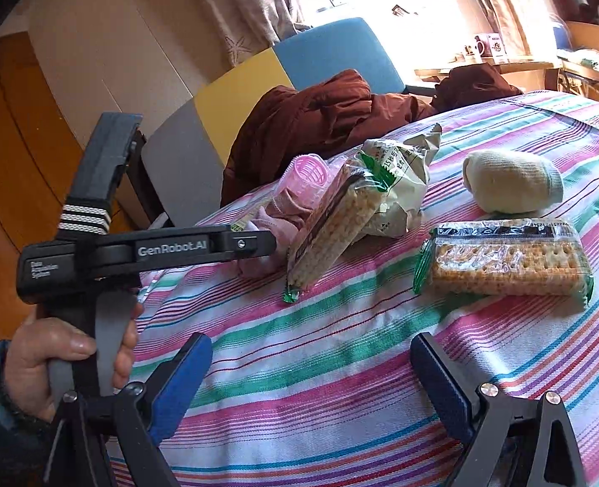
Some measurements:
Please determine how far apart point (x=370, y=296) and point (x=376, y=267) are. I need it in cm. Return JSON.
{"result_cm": 2.5}
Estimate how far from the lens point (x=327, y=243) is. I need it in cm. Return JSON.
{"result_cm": 15.7}
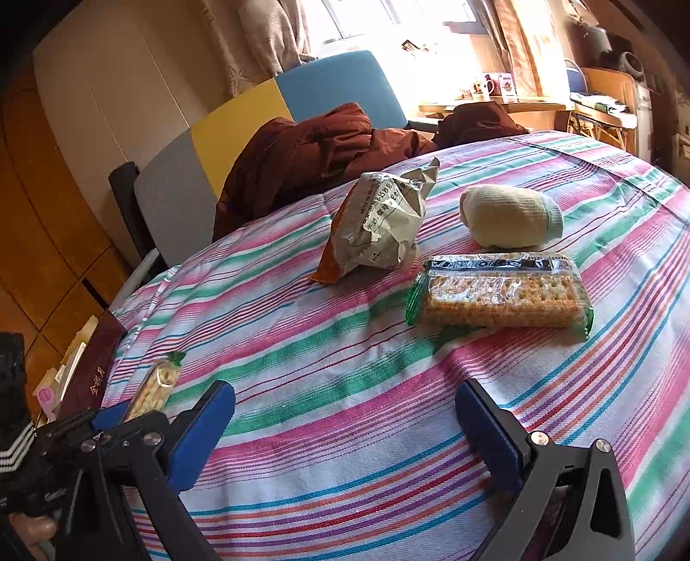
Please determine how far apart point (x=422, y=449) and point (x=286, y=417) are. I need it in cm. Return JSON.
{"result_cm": 7.3}
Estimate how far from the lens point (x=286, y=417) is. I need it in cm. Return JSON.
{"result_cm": 13.1}
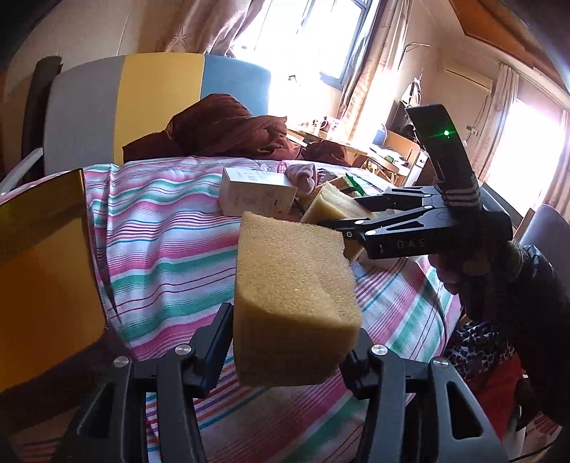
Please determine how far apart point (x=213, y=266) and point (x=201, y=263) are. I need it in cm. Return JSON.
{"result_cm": 1.2}
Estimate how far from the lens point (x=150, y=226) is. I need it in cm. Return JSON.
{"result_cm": 21.6}
